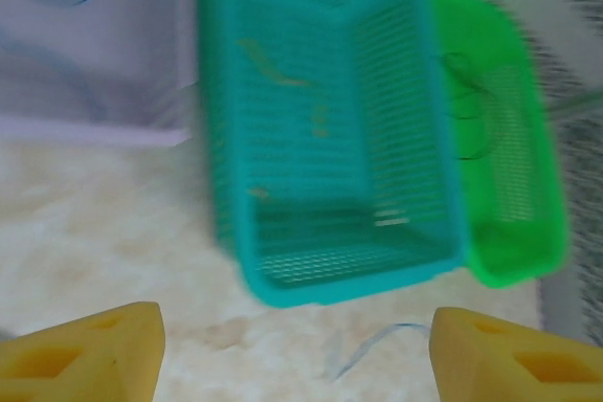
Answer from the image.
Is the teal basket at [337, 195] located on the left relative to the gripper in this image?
no
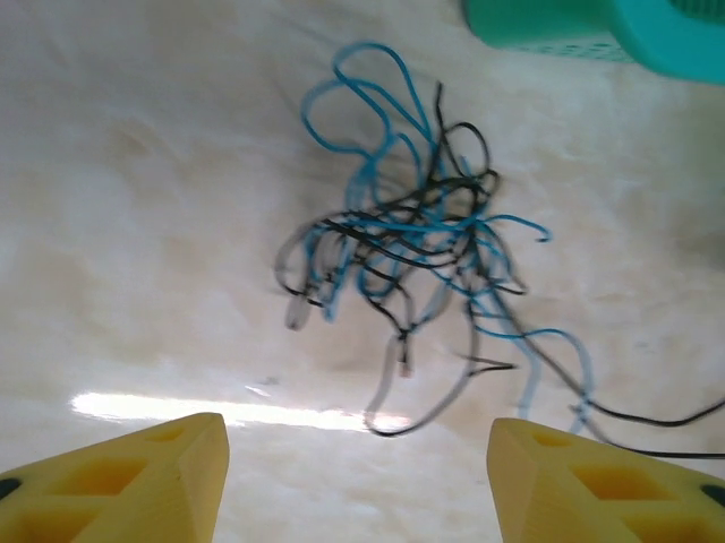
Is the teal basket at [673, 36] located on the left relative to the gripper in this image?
no
